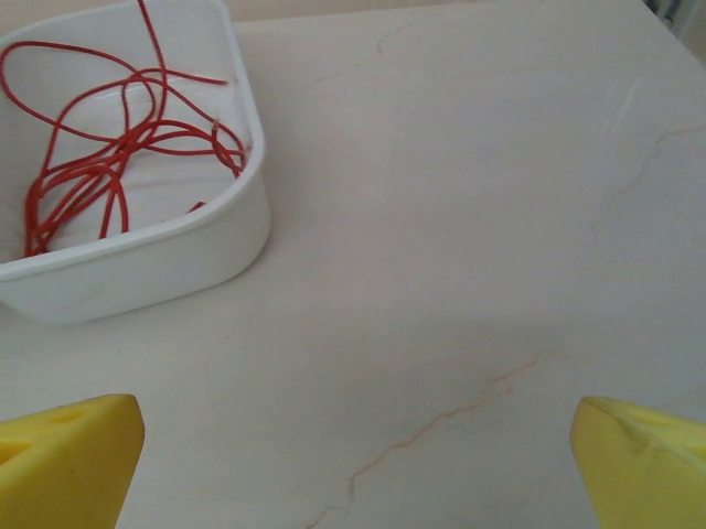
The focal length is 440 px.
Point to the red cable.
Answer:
(130, 141)

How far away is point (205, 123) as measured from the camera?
32.2 centimetres

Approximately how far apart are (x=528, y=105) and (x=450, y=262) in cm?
15.8

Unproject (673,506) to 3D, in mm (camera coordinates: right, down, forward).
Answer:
(50, 37, 67)

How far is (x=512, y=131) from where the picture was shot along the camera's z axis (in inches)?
11.69

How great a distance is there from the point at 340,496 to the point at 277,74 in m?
0.321

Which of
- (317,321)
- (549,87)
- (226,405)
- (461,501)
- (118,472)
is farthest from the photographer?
(549,87)

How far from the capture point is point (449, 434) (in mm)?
183

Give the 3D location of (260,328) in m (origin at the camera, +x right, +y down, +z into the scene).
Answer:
(-0.045, 0.033, 0.219)

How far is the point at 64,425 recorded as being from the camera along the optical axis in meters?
0.076

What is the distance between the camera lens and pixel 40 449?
0.225 feet

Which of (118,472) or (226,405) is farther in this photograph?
(226,405)

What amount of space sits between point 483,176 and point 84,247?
0.221 meters

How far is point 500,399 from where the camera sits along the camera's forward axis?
19.0 cm

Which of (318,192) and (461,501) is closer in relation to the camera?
(461,501)

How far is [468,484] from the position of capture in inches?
6.73

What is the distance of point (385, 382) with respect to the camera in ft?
0.650

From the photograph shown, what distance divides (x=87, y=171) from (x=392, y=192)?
0.204 m
